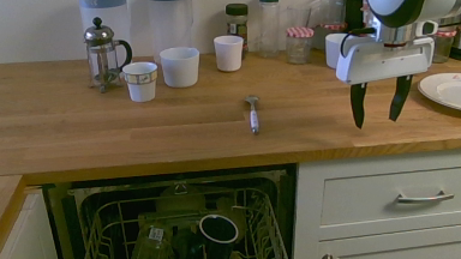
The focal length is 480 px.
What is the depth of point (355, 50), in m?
0.828
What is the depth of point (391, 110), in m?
0.953
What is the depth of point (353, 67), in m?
0.840
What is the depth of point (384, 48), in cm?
84.8
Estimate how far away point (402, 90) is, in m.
0.919
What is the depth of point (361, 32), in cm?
83.5
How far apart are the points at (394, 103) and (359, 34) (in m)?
0.187
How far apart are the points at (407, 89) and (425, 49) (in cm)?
8.2
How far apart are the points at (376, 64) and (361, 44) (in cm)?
5.3
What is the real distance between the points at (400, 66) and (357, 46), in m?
0.113
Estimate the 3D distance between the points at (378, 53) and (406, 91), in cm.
12.1
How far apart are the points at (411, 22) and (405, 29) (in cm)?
12.2
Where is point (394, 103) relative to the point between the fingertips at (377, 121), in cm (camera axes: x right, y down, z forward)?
3.5, -3.5, 0.6
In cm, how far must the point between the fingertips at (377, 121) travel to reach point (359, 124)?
5.0
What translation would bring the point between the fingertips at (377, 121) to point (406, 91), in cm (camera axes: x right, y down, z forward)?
5.1, -5.8, -1.4
